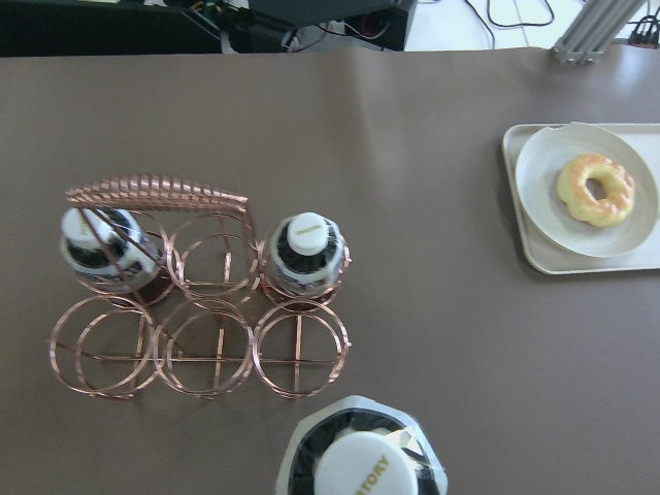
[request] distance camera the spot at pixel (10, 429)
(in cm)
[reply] Approx. 46.6 cm.
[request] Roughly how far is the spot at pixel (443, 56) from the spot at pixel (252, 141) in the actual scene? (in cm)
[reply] Approx. 31.5 cm.
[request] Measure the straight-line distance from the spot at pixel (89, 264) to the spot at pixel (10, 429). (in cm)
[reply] Approx. 19.9 cm.
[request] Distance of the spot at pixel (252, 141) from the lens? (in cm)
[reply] Approx. 60.8 cm.
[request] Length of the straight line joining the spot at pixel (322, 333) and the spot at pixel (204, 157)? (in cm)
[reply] Approx. 25.9 cm.
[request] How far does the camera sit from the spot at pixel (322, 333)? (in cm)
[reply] Approx. 54.4 cm.
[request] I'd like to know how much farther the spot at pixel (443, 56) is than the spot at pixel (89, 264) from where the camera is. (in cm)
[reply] Approx. 28.2 cm.
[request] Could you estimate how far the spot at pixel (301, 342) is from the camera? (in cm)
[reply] Approx. 53.7 cm.
